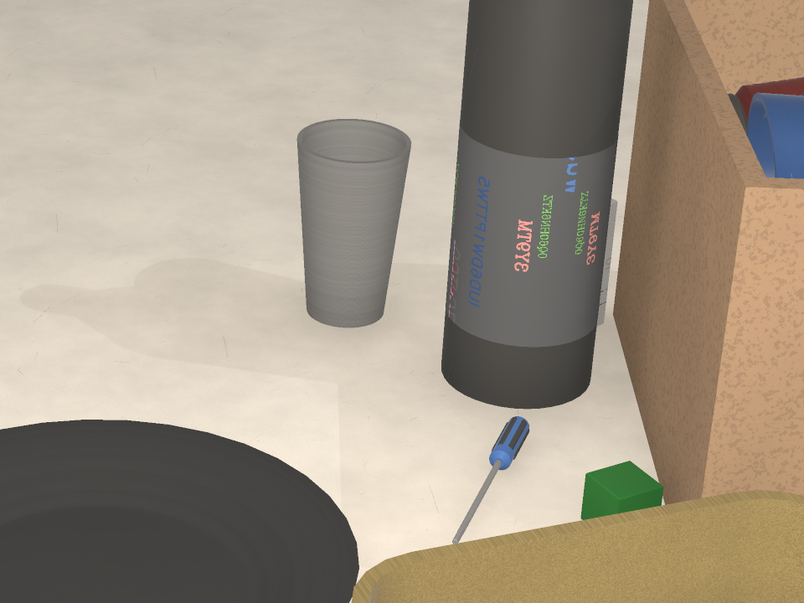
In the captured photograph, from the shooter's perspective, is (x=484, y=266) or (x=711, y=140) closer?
(x=711, y=140)

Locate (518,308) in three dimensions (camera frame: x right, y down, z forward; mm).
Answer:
(65, 4, 1227)

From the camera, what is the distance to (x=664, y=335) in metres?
1.191

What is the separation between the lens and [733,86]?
1.291 metres

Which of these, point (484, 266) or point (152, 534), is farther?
point (484, 266)

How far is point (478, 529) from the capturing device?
44.88 inches

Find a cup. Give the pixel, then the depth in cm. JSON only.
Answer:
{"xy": [350, 216], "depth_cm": 129.0}

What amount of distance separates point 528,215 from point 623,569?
25.2 centimetres

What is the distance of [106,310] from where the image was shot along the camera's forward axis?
52.49 inches

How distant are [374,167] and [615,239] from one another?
0.250 meters

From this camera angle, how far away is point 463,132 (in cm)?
121.3

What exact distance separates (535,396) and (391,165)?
159mm

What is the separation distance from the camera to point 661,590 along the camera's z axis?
3.394ft

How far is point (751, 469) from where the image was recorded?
107.1cm

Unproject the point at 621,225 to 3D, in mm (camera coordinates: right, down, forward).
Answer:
(148, -51, 1488)

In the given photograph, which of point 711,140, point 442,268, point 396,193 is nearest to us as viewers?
point 711,140

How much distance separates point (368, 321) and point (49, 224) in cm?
24.0

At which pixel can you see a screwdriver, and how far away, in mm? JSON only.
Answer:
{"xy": [498, 461], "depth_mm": 1186}

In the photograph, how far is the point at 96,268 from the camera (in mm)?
1383
